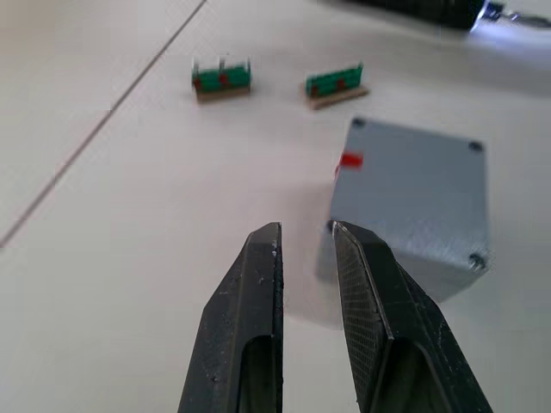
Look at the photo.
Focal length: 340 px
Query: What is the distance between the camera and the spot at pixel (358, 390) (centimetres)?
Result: 7.1 cm
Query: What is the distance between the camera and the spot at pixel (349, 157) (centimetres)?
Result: 17.6 cm
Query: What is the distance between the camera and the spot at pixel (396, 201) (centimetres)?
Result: 16.3 cm
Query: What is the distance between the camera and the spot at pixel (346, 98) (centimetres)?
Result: 27.3 cm
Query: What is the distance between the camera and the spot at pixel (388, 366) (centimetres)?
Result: 6.1 cm
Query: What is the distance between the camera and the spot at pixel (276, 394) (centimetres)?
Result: 6.2 cm
